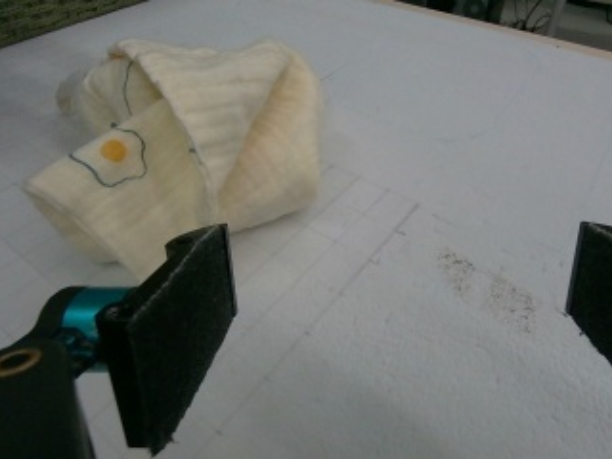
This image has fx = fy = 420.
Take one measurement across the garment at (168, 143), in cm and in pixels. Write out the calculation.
Physical size: about 13.6 cm
Edge pixels: (33, 202), (315, 80)
Size in pixels = sqrt((315 - 33)^2 + (202 - 80)^2) = 307 px
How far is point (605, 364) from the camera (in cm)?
16.2
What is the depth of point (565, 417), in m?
0.148
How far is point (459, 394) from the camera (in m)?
0.153
